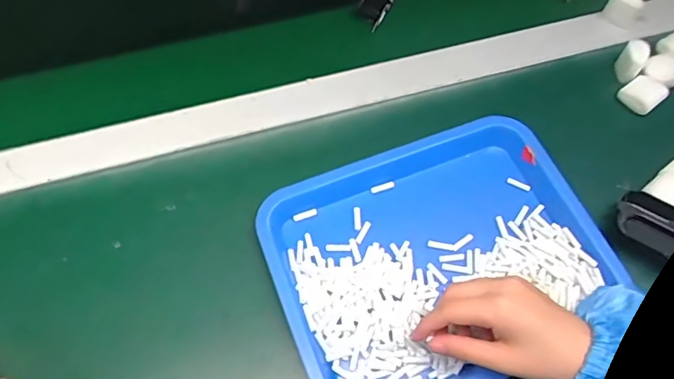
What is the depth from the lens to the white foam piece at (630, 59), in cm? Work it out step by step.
Edges: (645, 41), (618, 82)
True size parallel to the image plane ≈ 5.3 cm
Apparent size = sqrt((645 - 618)^2 + (82 - 41)^2) = 49 px
Focal length ≈ 530 px
Depth = focal length * true size / apparent size = 530 * 5.3 / 49 = 57.3 cm
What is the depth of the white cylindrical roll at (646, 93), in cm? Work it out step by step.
Edges: (627, 107), (657, 81)
True size parallel to the image plane ≈ 4.3 cm
Apparent size = sqrt((657 - 627)^2 + (107 - 81)^2) = 40 px
Depth = focal length * true size / apparent size = 530 * 4.3 / 40 = 57.0 cm
